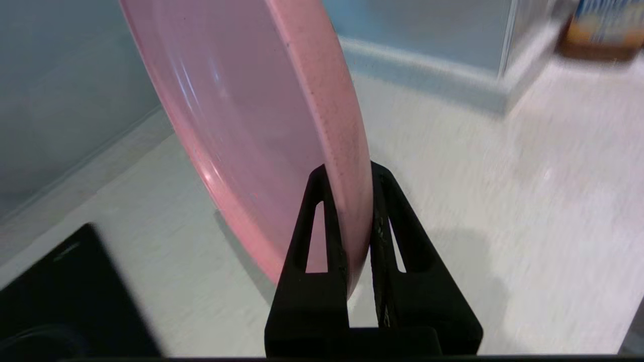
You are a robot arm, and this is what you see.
Input: Where along the depth axis is the desk near (x=478, y=191), counting from the camera (cm)? Reply in plain English.
Output: Its depth is about 34.6 centimeters.
Input: Say how far the desk near (x=478, y=191) is from the point at (x=411, y=158). Use cm. Reply in plain English.
Output: My estimate is 8.7 centimeters.
Input: Of the point at (x=411, y=158) and the point at (x=602, y=207), which has the smaller depth? Reply in plain English.
Output: The nearer one is the point at (x=602, y=207).
Input: How far from the camera would you say the point at (x=513, y=86) is (cm)? Reply in plain English.
Output: Estimated at 38.1 centimeters.
